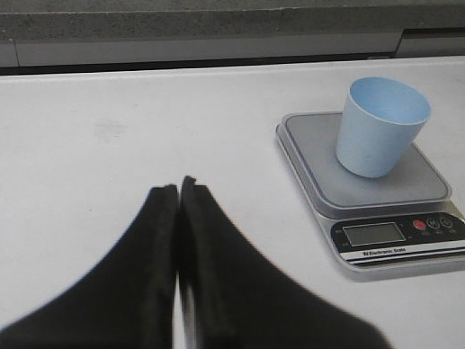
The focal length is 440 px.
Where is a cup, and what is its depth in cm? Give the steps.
Location: (380, 126)
Opposite edges: (367, 177), (395, 80)
Size in pixels = sqrt((395 - 367)^2 + (177 - 80)^2) = 101 px
Actual size: about 10.1 cm
Distance = focal length * actual size / size in pixels = 440 * 10.1 / 101 = 44.0 cm
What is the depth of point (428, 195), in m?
0.439
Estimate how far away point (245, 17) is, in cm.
62.0
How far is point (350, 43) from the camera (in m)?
0.695
